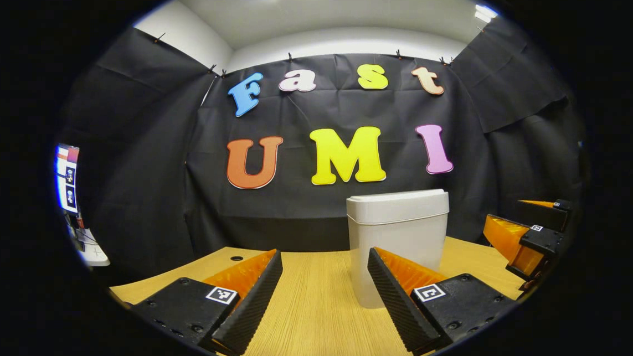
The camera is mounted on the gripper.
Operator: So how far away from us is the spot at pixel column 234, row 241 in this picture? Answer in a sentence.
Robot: Looking through the camera, the spot at pixel column 234, row 241 is about 73.5 cm away.
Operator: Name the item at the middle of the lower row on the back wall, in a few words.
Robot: A yellow letter M
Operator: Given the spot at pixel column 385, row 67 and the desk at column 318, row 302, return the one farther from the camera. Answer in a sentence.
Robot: Of the spot at pixel column 385, row 67 and the desk at column 318, row 302, the one with the larger depth is the spot at pixel column 385, row 67.
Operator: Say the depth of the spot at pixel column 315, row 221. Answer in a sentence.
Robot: The spot at pixel column 315, row 221 has a depth from the camera of 71.1 cm.
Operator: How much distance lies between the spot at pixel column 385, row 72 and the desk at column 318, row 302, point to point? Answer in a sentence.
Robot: The 3D distance between the spot at pixel column 385, row 72 and the desk at column 318, row 302 comes to 127.2 cm.
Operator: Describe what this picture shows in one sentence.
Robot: A fisheye view shows black gripper jaws with orange inner parts over a wooden table holding a pale bin-like container, with colourful letters spelling "Fast UMI" on a black cloth backdrop behind.
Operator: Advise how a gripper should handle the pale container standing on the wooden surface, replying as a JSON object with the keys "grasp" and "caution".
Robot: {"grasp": "Hold it by opposite sides with even, gentle pressure", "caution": "Keep it upright and avoid squeezing hard, as the walls may flex and the top may come loose"}
